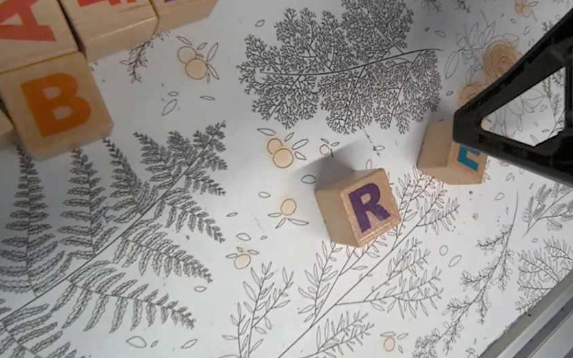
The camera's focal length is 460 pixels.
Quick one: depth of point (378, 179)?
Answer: 23.6 cm
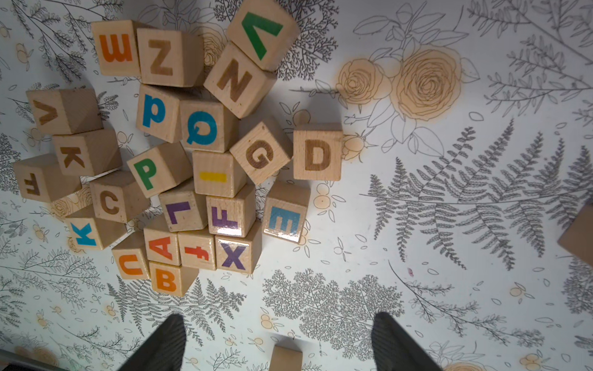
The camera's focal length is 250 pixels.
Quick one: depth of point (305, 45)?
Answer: 16.4 cm
